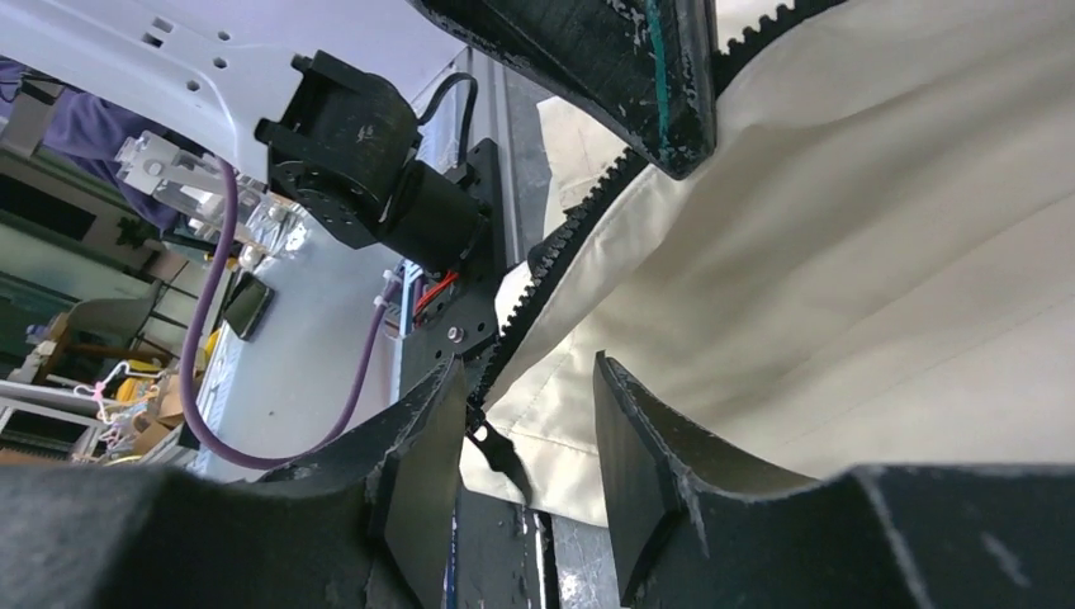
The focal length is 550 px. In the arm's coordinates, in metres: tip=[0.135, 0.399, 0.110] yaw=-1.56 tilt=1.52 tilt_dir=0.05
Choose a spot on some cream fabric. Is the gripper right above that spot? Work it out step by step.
Cream fabric: at (827, 288)
Going straight down, the gripper lands at: (684, 457)
Offset right in the image ≈ 0.066 m
Offset up in the image ≈ 0.042 m
Image right, in the arm's axes = (cos(yaw), sin(yaw)) = (cos(-1.56), sin(-1.56)) = (0.011, -1.000)
Image up, in the arm's axes = (-sin(yaw), cos(yaw)) = (1.000, 0.011)
Move = offset right × image right + offset up × image up = 0.066 × (0.011, -1.000) + 0.042 × (1.000, 0.011) = (0.043, -0.066) m
Goal = tip + move = (0.135, 0.399) + (0.043, -0.066) = (0.178, 0.333) m
Distance to move = √(0.043² + (-0.066)²) = 0.079 m
Lined up (within 0.02 m)? 0.079 ≥ 0.02, so no
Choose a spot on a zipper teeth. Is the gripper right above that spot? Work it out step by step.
Zipper teeth: at (759, 37)
Going straight down, the gripper lands at: (684, 457)
Offset right in the image ≈ 0.083 m
Offset up in the image ≈ 0.047 m
Image right, in the arm's axes = (cos(yaw), sin(yaw)) = (cos(-1.56), sin(-1.56)) = (0.011, -1.000)
Image up, in the arm's axes = (-sin(yaw), cos(yaw)) = (1.000, 0.011)
Move = offset right × image right + offset up × image up = 0.083 × (0.011, -1.000) + 0.047 × (1.000, 0.011) = (0.048, -0.082) m
Goal = tip + move = (0.135, 0.399) + (0.048, -0.082) = (0.183, 0.317) m
Distance to move = √(0.048² + (-0.082)²) = 0.095 m
Lined up (within 0.02 m)? 0.095 ≥ 0.02, so no
